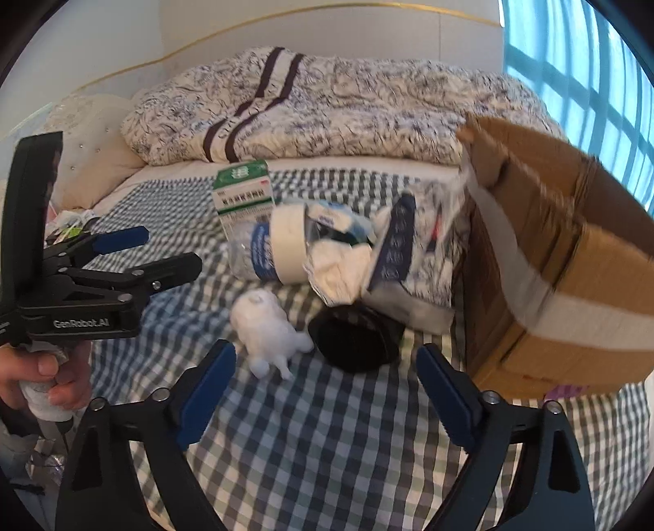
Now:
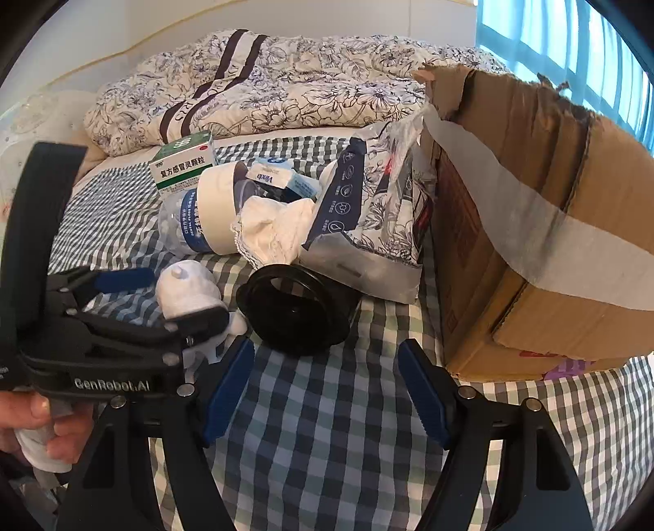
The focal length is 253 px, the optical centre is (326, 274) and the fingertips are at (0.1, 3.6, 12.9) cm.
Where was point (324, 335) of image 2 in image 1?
[380, 359]
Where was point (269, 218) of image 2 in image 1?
[335, 260]
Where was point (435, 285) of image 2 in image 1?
[463, 318]
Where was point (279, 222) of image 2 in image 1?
[344, 264]
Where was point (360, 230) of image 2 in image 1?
[413, 282]
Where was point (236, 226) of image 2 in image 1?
[308, 267]
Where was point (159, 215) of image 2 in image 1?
[224, 241]
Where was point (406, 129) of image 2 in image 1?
[451, 197]
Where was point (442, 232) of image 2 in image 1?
[471, 277]
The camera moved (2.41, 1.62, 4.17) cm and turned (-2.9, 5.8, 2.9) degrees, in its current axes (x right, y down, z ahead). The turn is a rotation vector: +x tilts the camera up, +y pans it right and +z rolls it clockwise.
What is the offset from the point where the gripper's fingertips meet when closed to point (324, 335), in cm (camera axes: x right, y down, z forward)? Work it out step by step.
In image 1: (380, 359)
Lens distortion: too large to triangulate
Depth ≈ 13.7 cm
Right of the camera = (x - centre x) * depth / focal length = (324 - 326) * 13.7 / 253 = -0.1 cm
Down from the camera = (y - centre y) * depth / focal length = (335 - 274) * 13.7 / 253 = 3.3 cm
Offset = (right, down, depth) - fingertips = (-0.1, 3.3, 13.7) - (0.1, 3.6, 12.9) = (-0.2, -0.3, 0.8) cm
Would the fingertips close on that exact spot? maybe
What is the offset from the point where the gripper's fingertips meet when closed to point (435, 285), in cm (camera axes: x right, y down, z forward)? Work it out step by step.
In image 1: (463, 318)
Lens distortion: too large to triangulate
Depth ≈ 17.7 cm
Right of the camera ≈ 8.2 cm
Down from the camera ≈ 0.8 cm
Offset = (right, down, depth) - fingertips = (8.2, 0.8, 17.7) - (0.1, 3.6, 12.9) = (8.1, -2.8, 4.8) cm
Would the fingertips close on that exact spot? no
